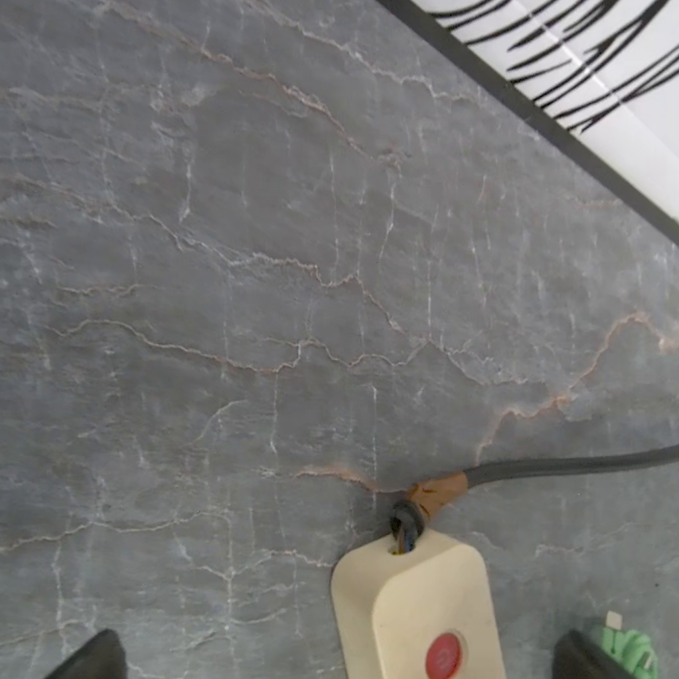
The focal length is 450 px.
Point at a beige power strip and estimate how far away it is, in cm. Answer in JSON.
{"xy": [414, 602], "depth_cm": 14.0}
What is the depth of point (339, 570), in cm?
15.6
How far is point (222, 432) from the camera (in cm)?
14.3
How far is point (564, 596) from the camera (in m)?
0.21
